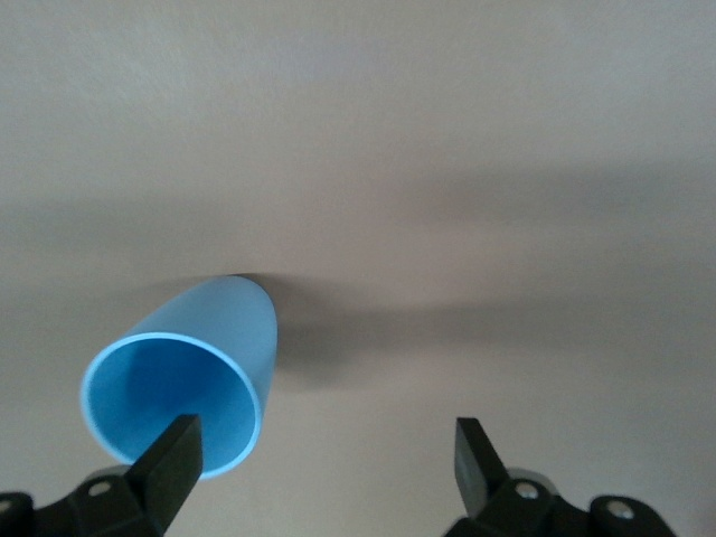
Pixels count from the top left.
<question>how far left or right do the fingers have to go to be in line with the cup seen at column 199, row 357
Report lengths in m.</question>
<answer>Left by 0.089m</answer>
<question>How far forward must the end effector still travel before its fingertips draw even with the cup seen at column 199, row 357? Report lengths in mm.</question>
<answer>About 107mm</answer>
